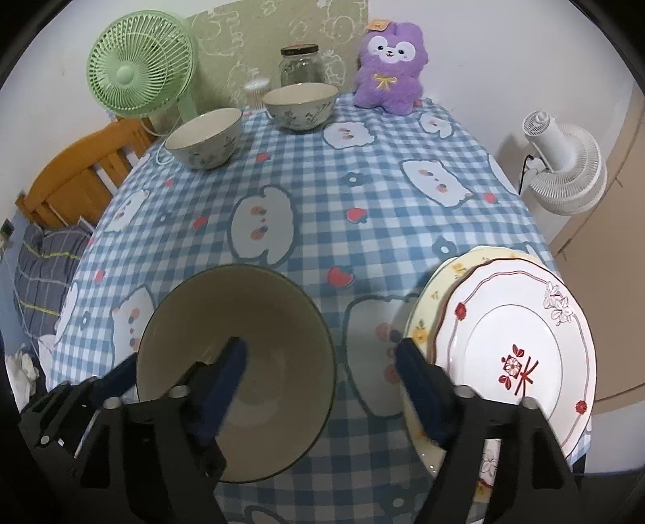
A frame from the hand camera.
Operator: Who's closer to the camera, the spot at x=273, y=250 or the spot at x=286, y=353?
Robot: the spot at x=286, y=353
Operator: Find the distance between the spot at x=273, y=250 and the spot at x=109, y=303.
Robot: around 0.227 m
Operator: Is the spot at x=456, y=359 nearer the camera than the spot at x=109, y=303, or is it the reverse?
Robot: the spot at x=456, y=359
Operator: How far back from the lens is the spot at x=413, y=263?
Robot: around 0.222 m
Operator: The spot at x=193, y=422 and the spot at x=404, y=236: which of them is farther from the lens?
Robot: the spot at x=404, y=236
